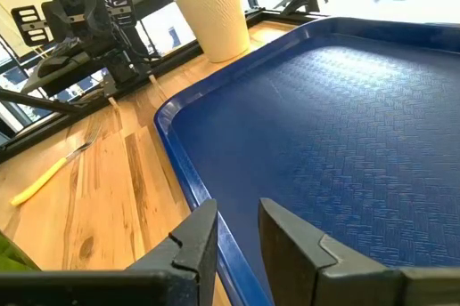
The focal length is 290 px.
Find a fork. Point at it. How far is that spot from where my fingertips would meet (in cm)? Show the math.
Where the fingertips would meet: pixel (241, 209), depth ≈ 10.9 cm
Fork: pixel (92, 133), depth ≈ 58.1 cm
Forward = object depth − fingertip depth = 58.1 − 10.9 = 47.2 cm
Right of the fingertips ≈ -25.6 cm
Down from the fingertips ≈ -7.4 cm
Distance = √(forward² + right² + down²) = √(47.2² + (-25.6)² + (-7.4)²) = 54.2 cm
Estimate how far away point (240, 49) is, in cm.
59.2
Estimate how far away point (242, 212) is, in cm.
26.9
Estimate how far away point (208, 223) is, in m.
0.081
